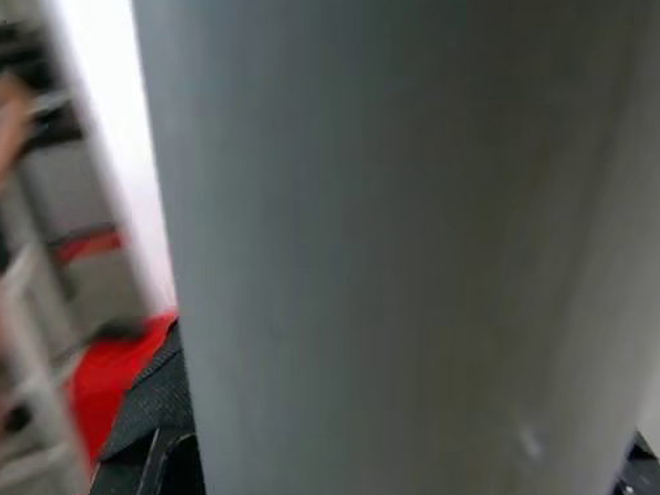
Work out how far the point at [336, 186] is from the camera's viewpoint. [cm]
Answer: 4.4 centimetres
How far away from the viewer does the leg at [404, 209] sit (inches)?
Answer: 1.7 inches
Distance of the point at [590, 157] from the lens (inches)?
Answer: 1.7 inches
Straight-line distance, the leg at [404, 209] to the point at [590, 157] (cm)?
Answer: 1.5 centimetres
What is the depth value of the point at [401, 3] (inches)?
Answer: 1.5 inches
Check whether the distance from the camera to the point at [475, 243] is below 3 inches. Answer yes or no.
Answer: Yes
